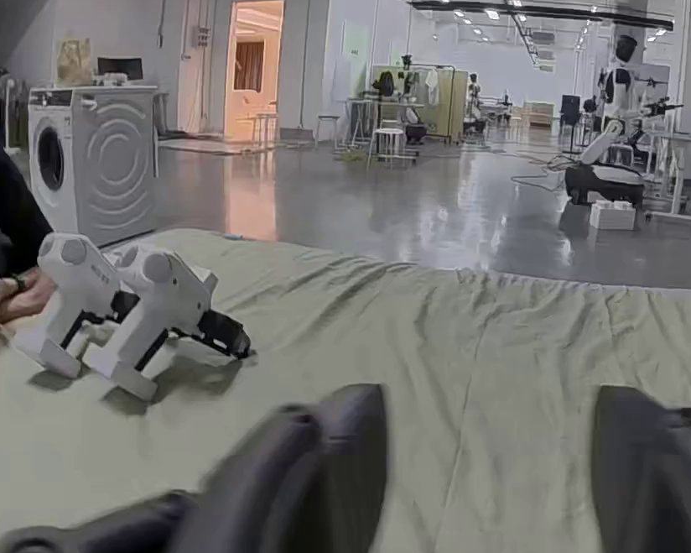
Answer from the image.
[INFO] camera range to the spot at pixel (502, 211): 365 centimetres.
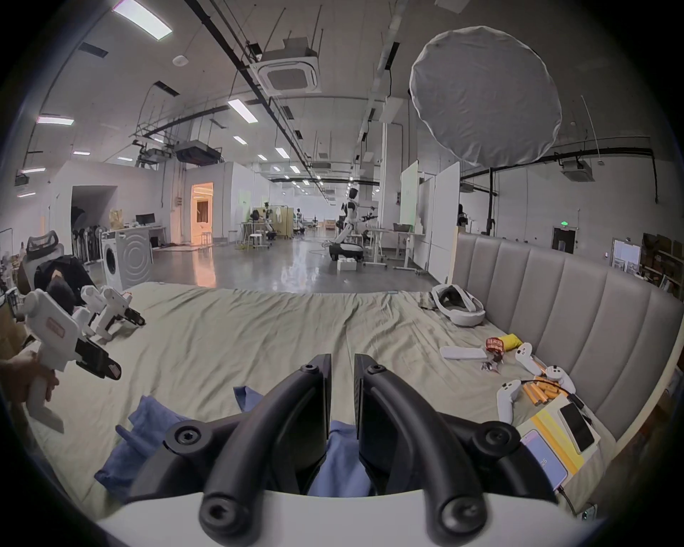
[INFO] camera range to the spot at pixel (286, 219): 660 centimetres.
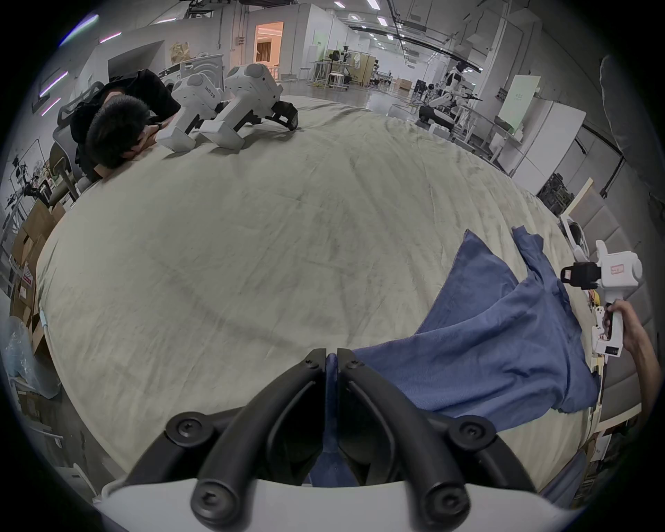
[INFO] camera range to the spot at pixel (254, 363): 14 centimetres.
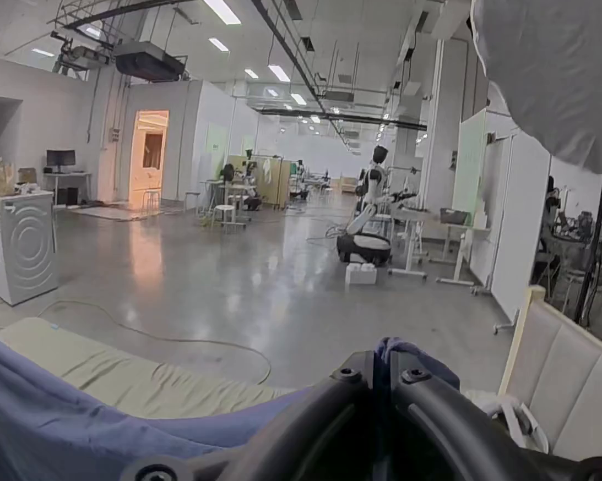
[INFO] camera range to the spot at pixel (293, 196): 687 centimetres.
